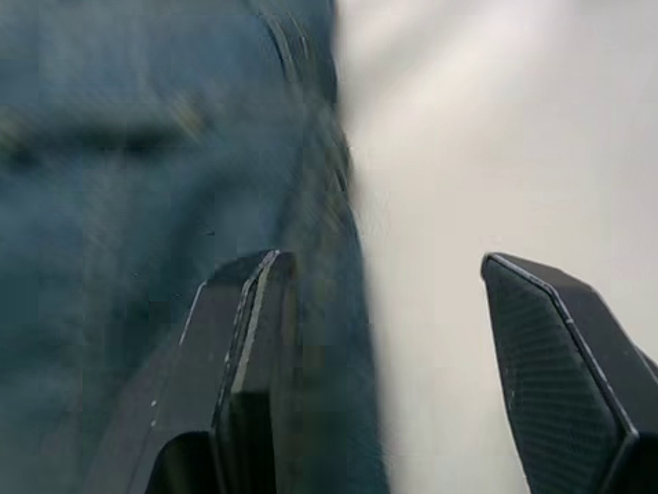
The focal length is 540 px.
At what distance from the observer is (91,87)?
0.154 meters

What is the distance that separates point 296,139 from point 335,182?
1.6 centimetres

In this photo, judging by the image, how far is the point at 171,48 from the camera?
0.162 meters

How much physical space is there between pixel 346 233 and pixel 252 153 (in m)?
0.031

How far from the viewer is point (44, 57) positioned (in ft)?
0.539

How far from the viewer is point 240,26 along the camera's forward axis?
17.0 cm

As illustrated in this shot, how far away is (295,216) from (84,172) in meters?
0.054

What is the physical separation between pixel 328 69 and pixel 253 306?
0.429 feet

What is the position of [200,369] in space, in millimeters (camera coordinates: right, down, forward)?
(-14, 14, 61)

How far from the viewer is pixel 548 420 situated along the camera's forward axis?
0.069 m

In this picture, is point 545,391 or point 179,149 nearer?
point 545,391

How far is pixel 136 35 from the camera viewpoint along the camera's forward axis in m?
0.167

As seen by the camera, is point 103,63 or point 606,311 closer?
point 606,311

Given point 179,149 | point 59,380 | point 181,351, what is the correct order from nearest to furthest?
1. point 181,351
2. point 59,380
3. point 179,149

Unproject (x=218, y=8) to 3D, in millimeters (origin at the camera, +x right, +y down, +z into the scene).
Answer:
(-35, -75, 173)

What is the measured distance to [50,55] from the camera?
0.165 m

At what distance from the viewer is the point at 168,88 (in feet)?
0.496

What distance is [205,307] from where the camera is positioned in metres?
0.070

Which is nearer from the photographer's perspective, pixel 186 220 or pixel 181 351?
pixel 181 351

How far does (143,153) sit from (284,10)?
76mm

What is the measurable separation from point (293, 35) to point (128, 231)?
90 millimetres

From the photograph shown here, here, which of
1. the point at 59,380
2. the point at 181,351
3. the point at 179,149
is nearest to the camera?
the point at 181,351

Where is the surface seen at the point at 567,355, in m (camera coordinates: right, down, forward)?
(0.029, 0.013, 0.064)
